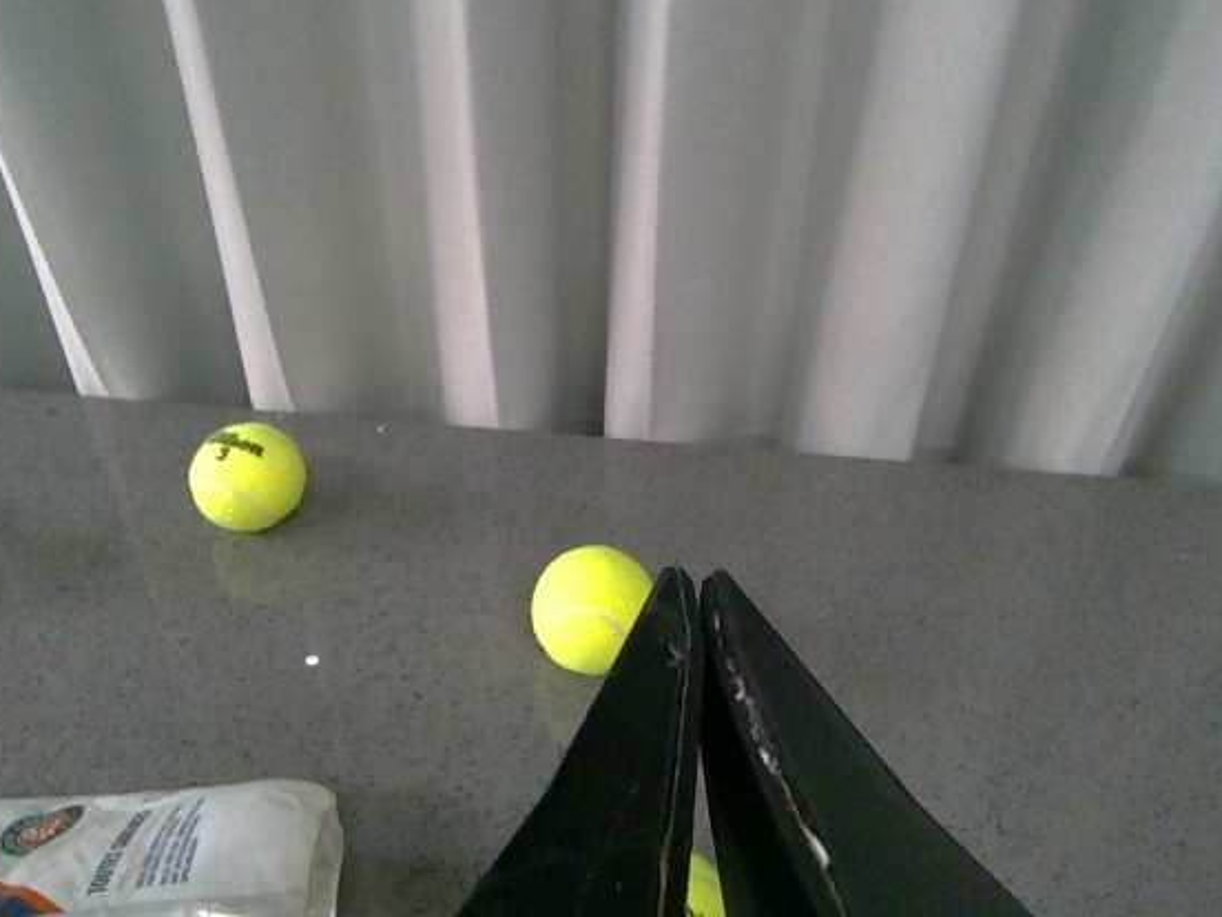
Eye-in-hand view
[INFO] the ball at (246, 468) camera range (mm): 531
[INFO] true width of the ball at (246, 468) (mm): 67
